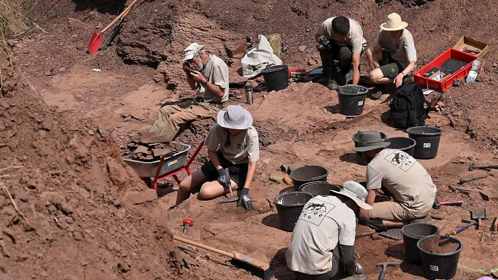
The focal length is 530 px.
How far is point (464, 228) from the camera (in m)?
5.406
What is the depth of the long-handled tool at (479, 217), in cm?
560.5
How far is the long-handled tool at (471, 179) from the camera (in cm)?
643.4
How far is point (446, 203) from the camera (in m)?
5.922
